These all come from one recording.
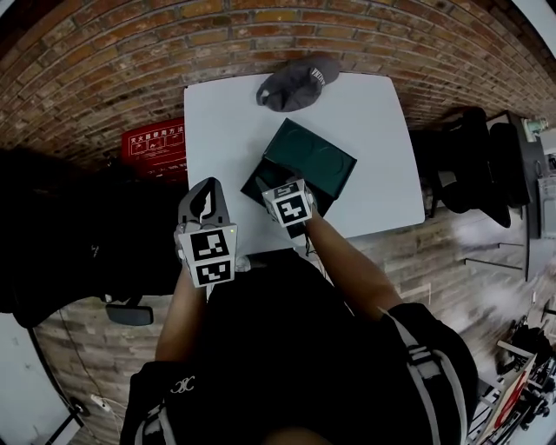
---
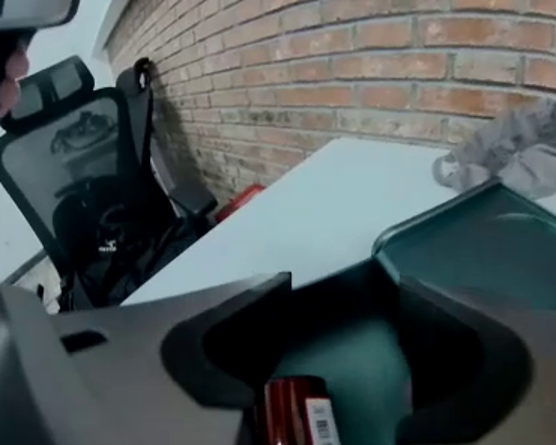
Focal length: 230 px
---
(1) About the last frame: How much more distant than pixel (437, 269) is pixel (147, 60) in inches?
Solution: 33.3 in
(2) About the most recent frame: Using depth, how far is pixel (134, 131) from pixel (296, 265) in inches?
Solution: 41.9 in
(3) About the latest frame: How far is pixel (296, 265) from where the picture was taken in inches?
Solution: 9.8 in
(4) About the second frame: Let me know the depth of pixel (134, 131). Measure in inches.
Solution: 37.4 in
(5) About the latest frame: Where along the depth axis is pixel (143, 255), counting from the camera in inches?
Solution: 29.4 in
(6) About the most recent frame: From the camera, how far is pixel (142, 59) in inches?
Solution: 37.0 in
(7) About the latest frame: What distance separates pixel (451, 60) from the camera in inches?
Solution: 9.3 in
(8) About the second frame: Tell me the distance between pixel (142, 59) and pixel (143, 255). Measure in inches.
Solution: 36.9 in
